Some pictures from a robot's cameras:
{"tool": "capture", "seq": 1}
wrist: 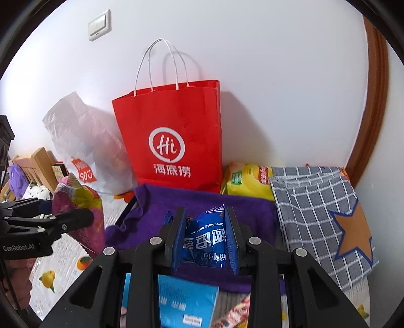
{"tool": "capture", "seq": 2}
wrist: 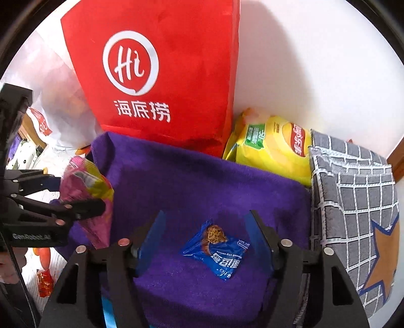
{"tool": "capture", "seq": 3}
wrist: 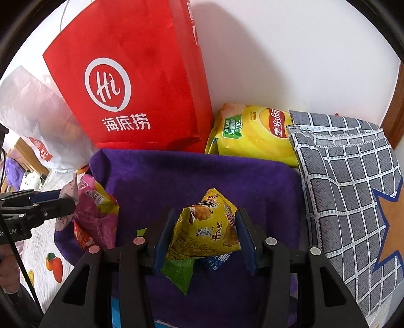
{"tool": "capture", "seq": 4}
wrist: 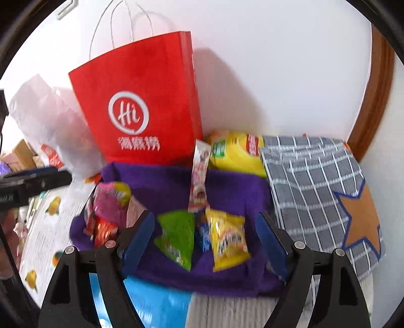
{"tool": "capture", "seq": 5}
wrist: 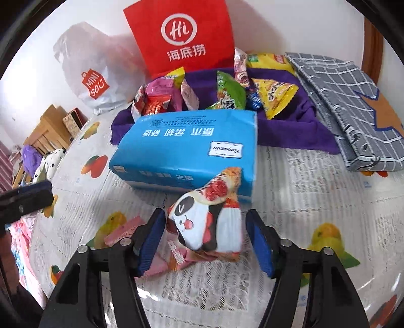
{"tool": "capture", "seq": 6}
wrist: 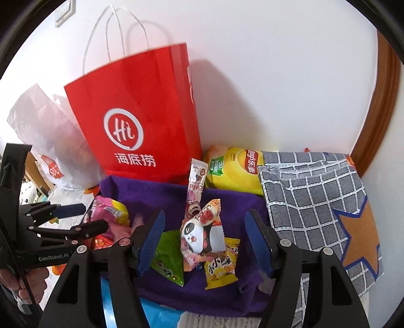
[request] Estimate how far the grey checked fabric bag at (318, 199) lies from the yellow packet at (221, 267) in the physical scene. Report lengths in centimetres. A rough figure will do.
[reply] 23 centimetres.
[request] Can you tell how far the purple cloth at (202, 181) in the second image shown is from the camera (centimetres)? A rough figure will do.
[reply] 21 centimetres.
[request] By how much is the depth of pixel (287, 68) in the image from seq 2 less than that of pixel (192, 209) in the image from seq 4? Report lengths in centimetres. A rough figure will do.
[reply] 9 centimetres.
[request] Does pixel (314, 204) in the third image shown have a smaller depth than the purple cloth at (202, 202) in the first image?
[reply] Yes.
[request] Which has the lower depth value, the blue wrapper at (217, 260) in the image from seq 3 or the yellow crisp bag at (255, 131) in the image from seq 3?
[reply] The blue wrapper.
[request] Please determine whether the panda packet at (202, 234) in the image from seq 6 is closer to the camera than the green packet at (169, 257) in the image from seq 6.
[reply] Yes.
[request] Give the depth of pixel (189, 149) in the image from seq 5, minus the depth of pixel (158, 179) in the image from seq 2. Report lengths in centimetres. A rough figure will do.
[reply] -8 centimetres.
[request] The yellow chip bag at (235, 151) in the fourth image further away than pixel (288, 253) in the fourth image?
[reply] Yes.
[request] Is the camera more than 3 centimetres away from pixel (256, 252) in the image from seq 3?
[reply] Yes.
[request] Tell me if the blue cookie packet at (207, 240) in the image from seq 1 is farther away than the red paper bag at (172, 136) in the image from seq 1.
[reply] No.
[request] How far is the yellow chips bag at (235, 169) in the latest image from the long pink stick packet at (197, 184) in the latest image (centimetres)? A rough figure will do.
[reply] 8 centimetres.
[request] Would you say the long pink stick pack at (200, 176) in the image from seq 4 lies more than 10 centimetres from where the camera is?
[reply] Yes.
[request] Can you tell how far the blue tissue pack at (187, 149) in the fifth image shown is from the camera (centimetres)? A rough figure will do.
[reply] 13 centimetres.
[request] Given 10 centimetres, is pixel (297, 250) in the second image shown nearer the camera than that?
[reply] Yes.
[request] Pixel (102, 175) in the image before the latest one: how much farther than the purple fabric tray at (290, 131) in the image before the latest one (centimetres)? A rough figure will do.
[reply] 7 centimetres.
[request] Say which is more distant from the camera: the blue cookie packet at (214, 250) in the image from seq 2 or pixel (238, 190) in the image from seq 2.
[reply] Pixel (238, 190) in the image from seq 2.
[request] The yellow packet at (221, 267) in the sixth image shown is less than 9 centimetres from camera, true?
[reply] No.
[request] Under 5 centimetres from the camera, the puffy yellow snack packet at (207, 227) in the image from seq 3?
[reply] No.
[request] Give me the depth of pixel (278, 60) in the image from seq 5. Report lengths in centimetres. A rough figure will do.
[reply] 28 centimetres.
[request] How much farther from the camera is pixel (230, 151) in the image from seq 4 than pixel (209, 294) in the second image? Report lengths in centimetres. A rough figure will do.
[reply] 18 centimetres.
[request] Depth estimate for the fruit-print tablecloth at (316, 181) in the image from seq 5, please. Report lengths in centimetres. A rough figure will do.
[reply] 15 centimetres.
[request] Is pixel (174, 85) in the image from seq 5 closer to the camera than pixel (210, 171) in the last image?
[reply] Yes.
